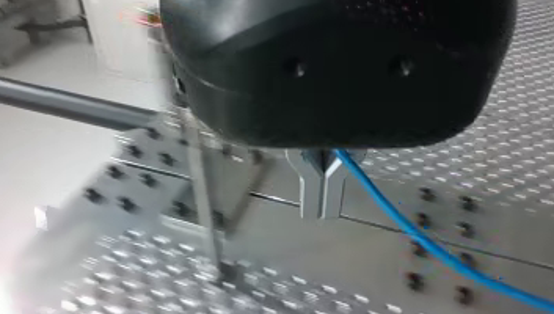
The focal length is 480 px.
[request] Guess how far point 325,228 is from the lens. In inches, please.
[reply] 13.5
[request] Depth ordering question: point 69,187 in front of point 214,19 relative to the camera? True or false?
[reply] false
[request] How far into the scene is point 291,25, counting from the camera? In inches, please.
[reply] 2.9
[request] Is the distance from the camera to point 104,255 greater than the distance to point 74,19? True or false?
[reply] false
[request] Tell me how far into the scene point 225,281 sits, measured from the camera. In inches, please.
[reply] 12.0
